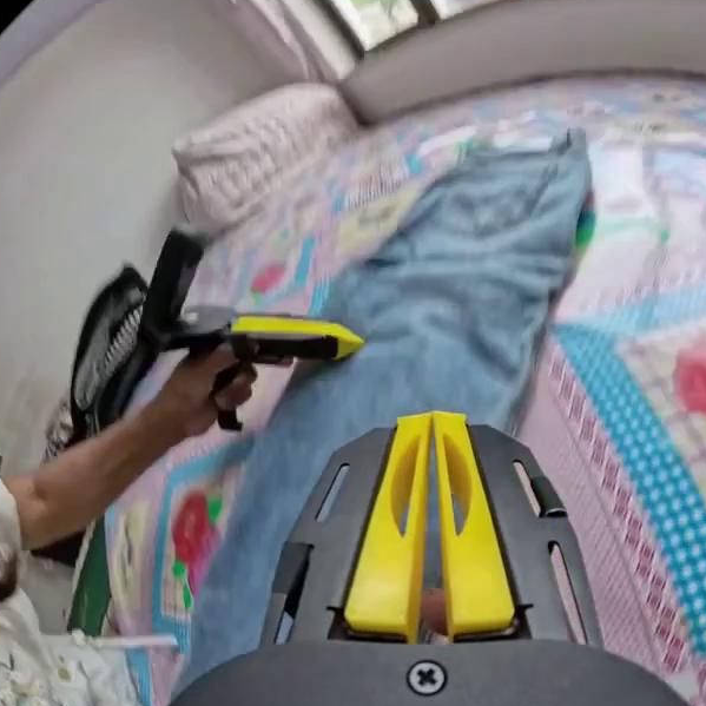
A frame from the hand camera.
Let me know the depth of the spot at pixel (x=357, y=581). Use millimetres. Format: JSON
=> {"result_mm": 60}
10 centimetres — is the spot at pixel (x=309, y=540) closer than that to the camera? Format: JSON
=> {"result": true}
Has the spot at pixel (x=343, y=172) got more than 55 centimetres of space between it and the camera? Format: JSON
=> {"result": true}
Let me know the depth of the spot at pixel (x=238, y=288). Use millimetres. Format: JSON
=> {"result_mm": 817}
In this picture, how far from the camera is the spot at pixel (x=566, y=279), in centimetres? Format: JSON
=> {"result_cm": 25.2}
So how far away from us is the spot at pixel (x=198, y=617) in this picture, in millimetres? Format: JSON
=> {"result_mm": 214}
